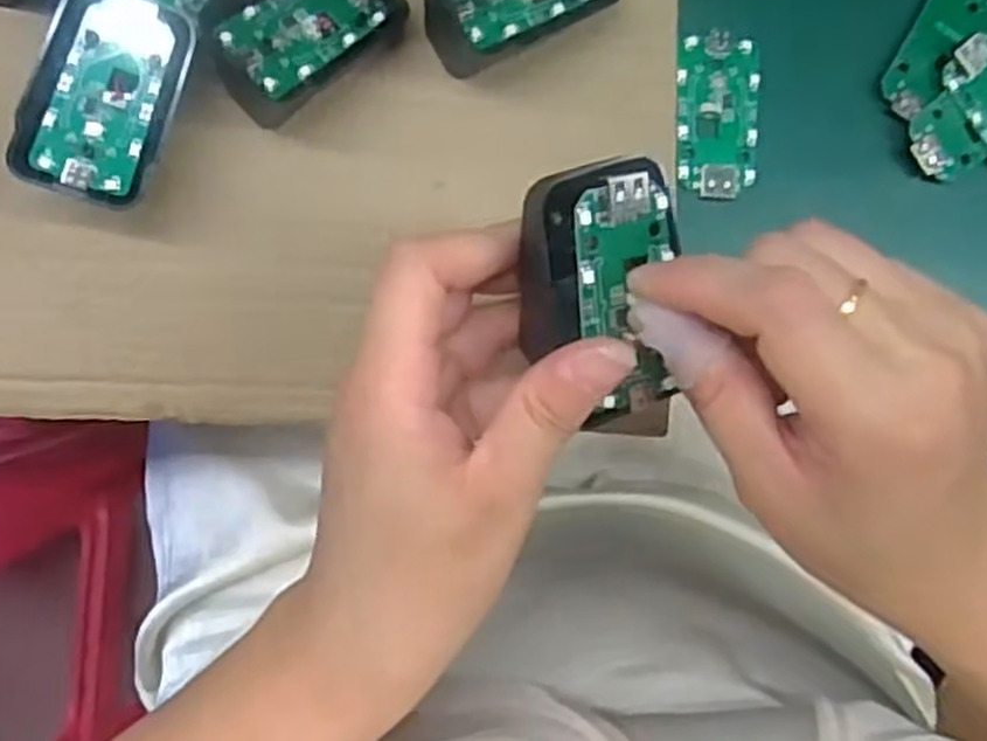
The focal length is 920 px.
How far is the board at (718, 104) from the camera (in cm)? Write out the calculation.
Endpoints: (720, 29), (715, 200)
Real span ≈ 6.5 cm
Span in pixels = √((720 − 715)² + (200 − 29)²) = 171 px
Distance from the camera = focal length × real span ÷ span in pixels = 920 × 6.5 ÷ 171 = 35.0 cm
